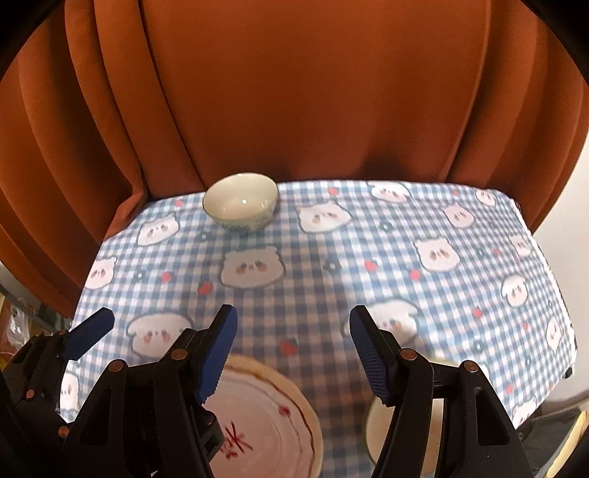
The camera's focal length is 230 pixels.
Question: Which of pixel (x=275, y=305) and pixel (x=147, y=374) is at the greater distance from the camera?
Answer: Pixel (x=275, y=305)

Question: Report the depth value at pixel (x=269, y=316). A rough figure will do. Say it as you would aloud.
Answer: Three hundred one millimetres

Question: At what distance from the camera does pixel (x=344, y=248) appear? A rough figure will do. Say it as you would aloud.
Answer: Three hundred seventy-two millimetres

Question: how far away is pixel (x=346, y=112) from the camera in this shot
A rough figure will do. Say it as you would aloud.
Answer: Three hundred fifty-two millimetres

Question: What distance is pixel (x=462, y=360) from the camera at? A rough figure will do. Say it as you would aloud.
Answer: Two hundred thirty-nine millimetres

